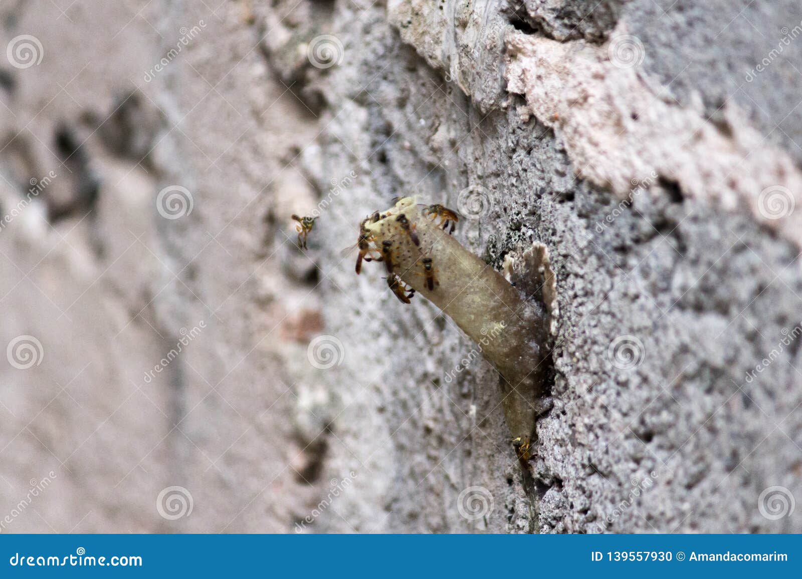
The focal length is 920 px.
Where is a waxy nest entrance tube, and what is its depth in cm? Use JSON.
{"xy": [472, 308], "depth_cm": 7.9}
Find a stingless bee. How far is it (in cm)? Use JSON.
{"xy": [364, 245], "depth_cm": 8.1}
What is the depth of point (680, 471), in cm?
6.4
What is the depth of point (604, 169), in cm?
6.9
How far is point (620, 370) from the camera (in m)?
0.07
